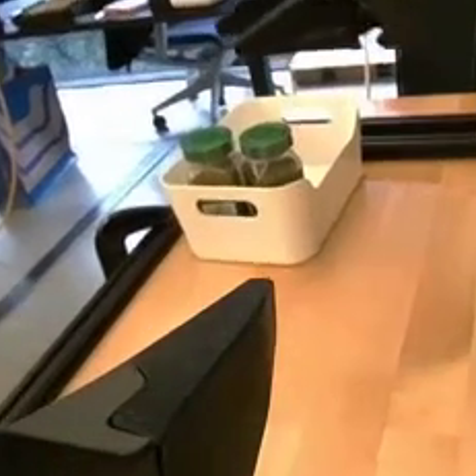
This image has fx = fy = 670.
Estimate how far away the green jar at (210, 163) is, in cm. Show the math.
Actual size: about 5.0 cm
Opposite edges: (203, 128), (215, 184)
Size in pixels = sqrt((215 - 203)^2 + (184 - 128)^2) = 57 px
Distance = focal length * actual size / size in pixels = 670 * 5.0 / 57 = 58.8 cm
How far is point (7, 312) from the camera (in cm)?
215.3
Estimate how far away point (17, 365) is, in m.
1.904
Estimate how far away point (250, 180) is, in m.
0.561
